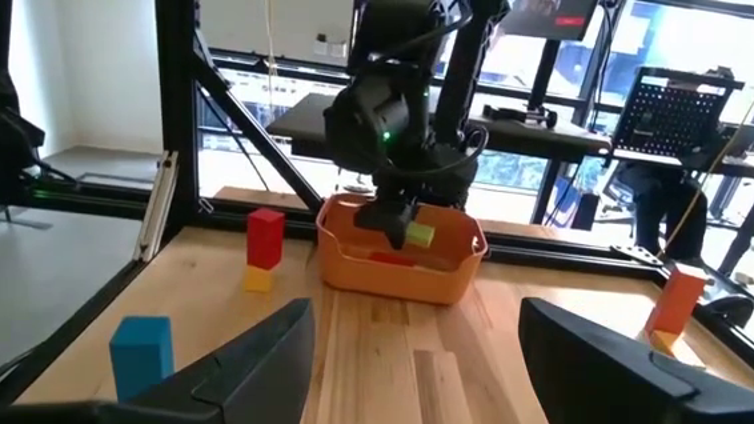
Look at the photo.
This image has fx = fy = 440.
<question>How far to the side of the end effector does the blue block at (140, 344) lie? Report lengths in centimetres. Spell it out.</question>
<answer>sixteen centimetres to the left</answer>
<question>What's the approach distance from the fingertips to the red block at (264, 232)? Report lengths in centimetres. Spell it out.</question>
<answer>thirty-five centimetres</answer>
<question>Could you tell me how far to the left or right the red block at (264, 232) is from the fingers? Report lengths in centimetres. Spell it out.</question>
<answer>fourteen centimetres to the left</answer>
